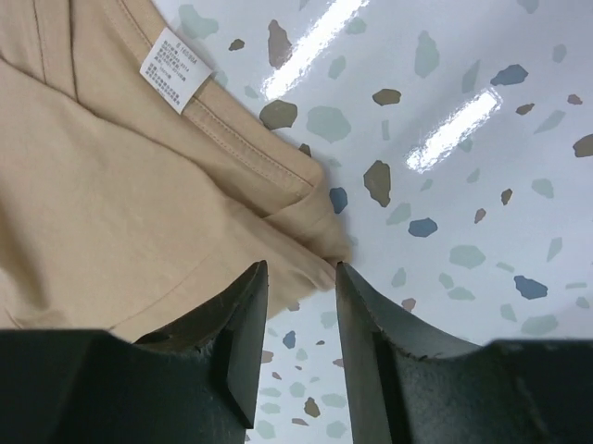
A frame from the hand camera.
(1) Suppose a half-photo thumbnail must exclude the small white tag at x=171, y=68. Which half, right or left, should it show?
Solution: right
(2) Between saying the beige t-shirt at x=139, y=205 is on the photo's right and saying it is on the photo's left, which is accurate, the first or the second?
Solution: the second
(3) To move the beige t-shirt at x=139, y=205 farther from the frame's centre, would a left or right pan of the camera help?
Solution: right
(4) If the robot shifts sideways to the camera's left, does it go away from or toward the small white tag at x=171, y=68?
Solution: toward
